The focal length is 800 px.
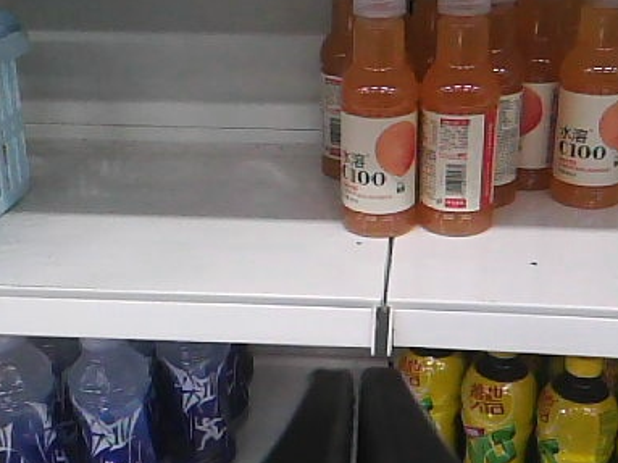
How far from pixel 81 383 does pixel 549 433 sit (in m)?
0.41

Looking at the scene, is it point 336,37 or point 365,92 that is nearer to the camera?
point 365,92

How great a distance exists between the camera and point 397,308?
564 mm

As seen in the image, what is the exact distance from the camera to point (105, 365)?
28.18 inches

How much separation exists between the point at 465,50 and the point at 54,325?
37.0 centimetres

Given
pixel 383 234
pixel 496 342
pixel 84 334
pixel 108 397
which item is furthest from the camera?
pixel 108 397

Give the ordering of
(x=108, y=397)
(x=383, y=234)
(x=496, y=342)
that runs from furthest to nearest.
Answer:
(x=108, y=397) → (x=383, y=234) → (x=496, y=342)

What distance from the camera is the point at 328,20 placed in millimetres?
832

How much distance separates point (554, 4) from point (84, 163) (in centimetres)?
48.7

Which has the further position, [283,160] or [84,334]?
[283,160]

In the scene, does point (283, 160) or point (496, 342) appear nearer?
point (496, 342)

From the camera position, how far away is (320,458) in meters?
0.09

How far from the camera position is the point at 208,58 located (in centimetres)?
86.5

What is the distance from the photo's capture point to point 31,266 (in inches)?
25.00

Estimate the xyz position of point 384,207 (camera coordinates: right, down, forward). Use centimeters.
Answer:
(6.2, -2.0, 65.0)

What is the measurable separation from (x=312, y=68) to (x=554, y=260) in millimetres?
362

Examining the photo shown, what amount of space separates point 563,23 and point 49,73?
550mm

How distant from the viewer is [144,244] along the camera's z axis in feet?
2.18

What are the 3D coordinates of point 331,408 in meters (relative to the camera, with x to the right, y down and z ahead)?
(0.003, 0.022, 0.101)

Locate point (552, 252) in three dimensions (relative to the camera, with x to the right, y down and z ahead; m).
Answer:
(0.193, 0.017, 0.625)

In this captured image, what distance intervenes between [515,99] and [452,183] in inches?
3.81

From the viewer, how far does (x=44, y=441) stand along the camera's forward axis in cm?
75.6

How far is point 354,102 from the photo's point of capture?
2.045ft
